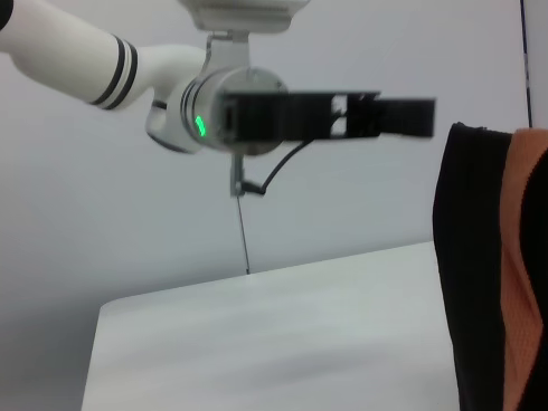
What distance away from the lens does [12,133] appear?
797mm

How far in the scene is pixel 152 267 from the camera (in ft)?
2.808

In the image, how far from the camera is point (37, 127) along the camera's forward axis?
802 millimetres

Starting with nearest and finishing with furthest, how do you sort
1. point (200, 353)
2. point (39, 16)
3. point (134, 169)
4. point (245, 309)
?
point (39, 16), point (200, 353), point (245, 309), point (134, 169)

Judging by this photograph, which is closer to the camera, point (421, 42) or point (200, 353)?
point (200, 353)

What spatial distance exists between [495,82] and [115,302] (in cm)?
57.2

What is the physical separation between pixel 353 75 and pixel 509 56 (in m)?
0.217

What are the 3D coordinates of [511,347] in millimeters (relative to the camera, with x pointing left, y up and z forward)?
(-106, -64, 305)

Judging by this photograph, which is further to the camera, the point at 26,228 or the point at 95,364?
the point at 26,228

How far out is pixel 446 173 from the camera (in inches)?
13.94

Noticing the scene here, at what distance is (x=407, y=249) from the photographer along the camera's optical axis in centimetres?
88.2

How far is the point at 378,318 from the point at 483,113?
403mm

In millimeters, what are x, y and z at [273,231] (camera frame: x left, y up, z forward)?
(1, -34, 883)

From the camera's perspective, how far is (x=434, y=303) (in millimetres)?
672

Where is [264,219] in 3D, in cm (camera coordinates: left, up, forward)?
(1.2, -1.8, 87.8)

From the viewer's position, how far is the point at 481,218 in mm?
329

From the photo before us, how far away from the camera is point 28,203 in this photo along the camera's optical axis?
0.812m

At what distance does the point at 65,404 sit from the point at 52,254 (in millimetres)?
196

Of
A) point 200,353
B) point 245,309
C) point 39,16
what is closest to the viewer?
point 39,16

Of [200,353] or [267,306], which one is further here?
[267,306]

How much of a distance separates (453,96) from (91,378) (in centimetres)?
58.7

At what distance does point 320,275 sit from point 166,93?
344mm

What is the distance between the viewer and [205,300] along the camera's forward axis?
2.532ft
